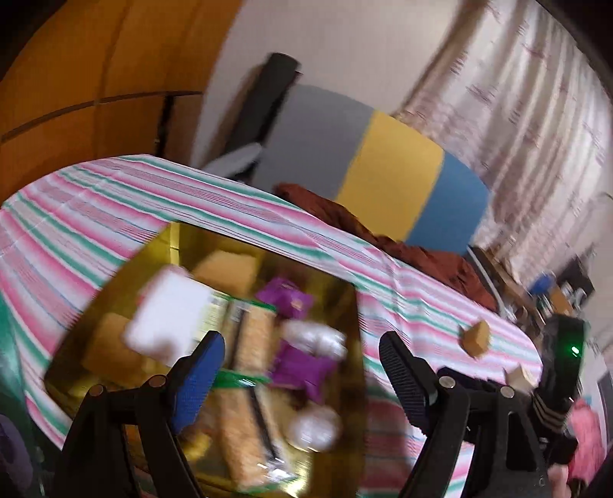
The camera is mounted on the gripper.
**Camera-to-point at (277, 203) range?
a: 503 mm
b: 857 mm**
a

**Camera-to-tan block seen at (477, 338) range?
a: 361 mm
b: 707 mm
c: 1383 mm**
a

**Camera-to-point at (239, 285) range?
a: 272 mm
b: 393 mm**
a

**Camera-to-rust-red cloth seen at (383, 238) range?
a: 569 mm
b: 337 mm**
a

**Camera-to-white box seen at (168, 313) range?
a: 111 mm
b: 180 mm
c: 293 mm**
b

**Camera-to-long cracker pack seen at (249, 363) range?
a: 373 mm
b: 663 mm
c: 210 mm**
c

**Would you say the gold tray seen at (168, 238) lies more than 100 mm from where the camera is?
a: No
b: Yes**
b

**From the camera's point of view, is the point at (150, 221) more than 240 mm away?
a: Yes
b: No**
a

